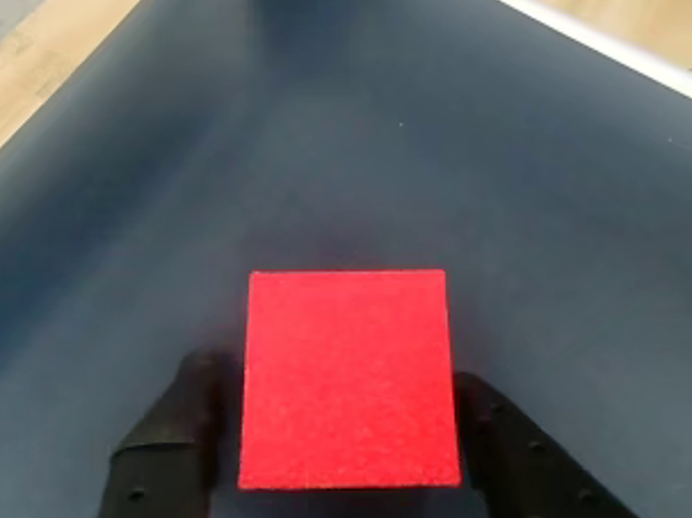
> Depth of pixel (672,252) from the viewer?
17.2 centimeters, roughly.
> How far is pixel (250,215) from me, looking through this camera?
Roughly 17.6 centimeters.
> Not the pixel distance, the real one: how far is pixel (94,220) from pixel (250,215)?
roughly 3.4 centimeters
